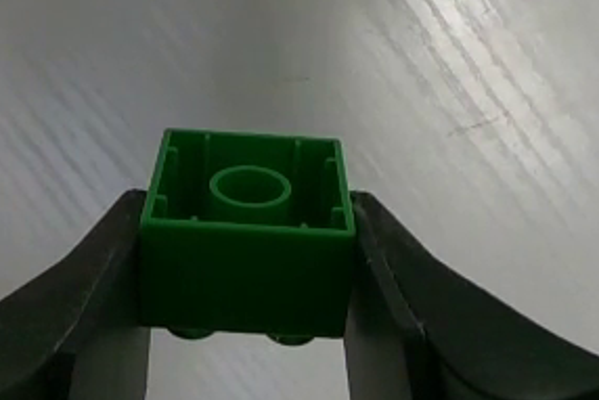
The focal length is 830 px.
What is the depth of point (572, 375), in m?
0.067
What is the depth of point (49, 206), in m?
0.199
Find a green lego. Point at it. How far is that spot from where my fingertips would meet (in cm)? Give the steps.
Where the fingertips would meet: pixel (247, 207), depth: about 14.9 cm
Green lego: pixel (250, 214), depth: about 12.4 cm
Forward = object depth - fingertip depth = 12.4 - 14.9 = -2.5 cm
Right of the fingertips: about 0.1 cm
Down from the fingertips: about -0.2 cm
Distance = sqrt(forward^2 + right^2 + down^2) = sqrt((-2.5)^2 + 0.1^2 + (-0.2)^2) = 2.5 cm
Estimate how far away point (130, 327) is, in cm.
11.0
